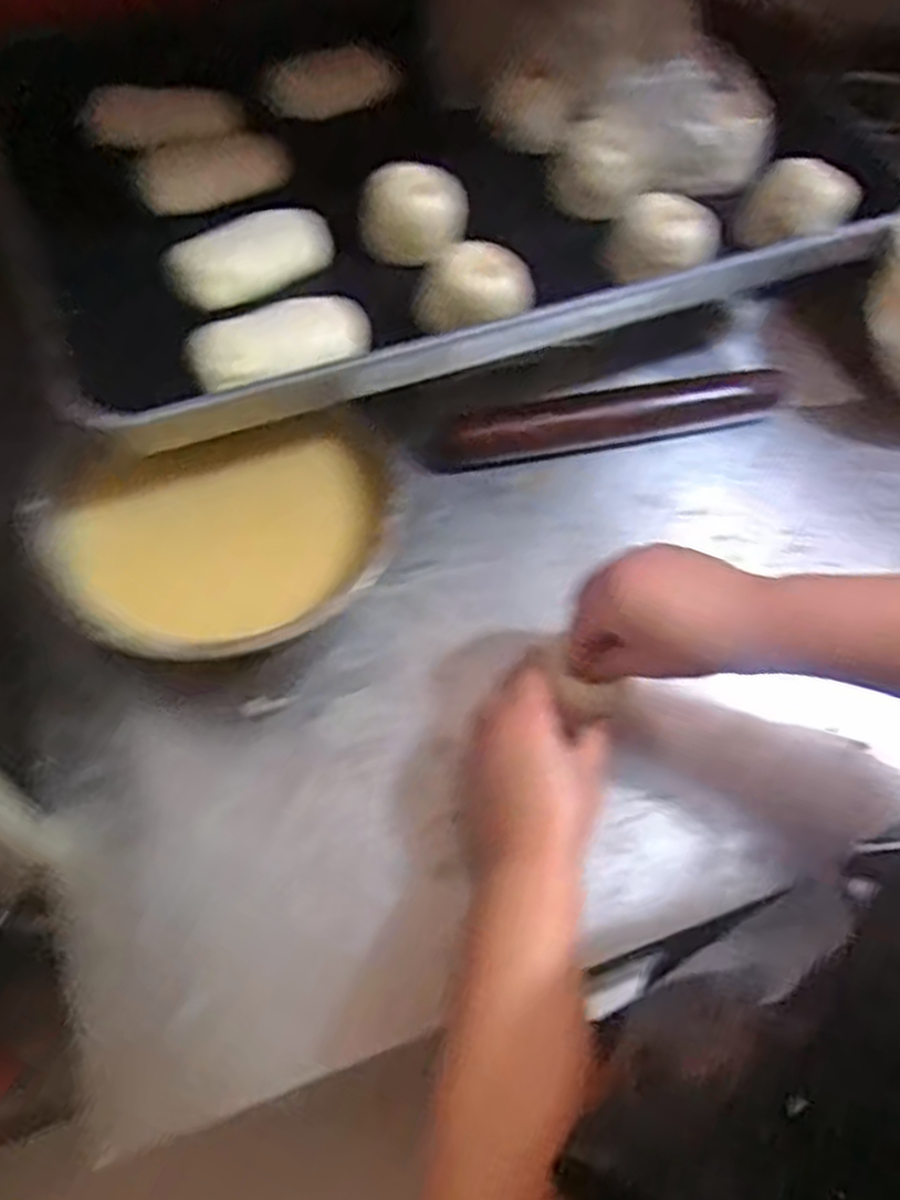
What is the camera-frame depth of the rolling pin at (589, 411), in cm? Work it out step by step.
Opposite edges: (436, 445), (782, 391)
True size parallel to the image plane: about 26.5 cm
Apparent size = sqrt((782 - 436)^2 + (445 - 391)^2) = 350 px
Focal length: about 880 px
Distance from the camera = focal length * true size / apparent size = 880 * 26.5 / 350 = 66.6 cm
